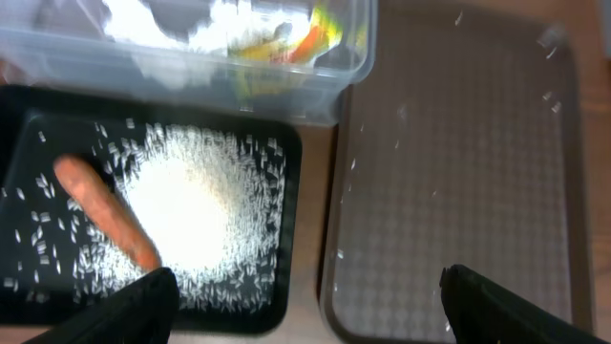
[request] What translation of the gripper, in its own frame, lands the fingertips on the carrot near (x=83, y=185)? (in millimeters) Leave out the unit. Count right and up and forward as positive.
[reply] -190, -53, 158
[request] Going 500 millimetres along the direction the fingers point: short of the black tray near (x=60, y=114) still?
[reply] nope
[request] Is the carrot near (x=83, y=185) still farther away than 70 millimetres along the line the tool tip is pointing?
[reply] yep
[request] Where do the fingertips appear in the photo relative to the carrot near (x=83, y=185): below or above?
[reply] below
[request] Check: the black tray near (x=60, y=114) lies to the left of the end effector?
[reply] yep
